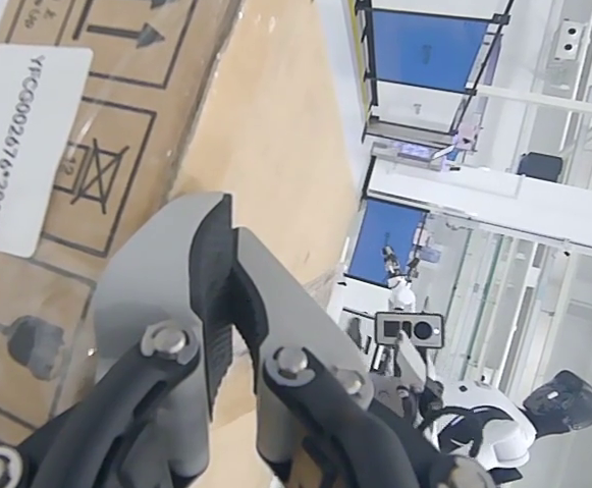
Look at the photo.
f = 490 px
Relative to the camera, the spot at 96,200 sits at a depth of 9.9 cm.
For the spot at 474,268 versus the spot at 482,12, the deeper object is the spot at 474,268.
The straight-line distance between the spot at 96,200 and the spot at 43,280 is 2.1 cm.
The spot at 387,452 sits 7.3 cm from the camera.
A straight line from the spot at 387,452 to the spot at 474,268 would be 579.3 cm long.
The depth of the spot at 19,346 is 9.6 cm.
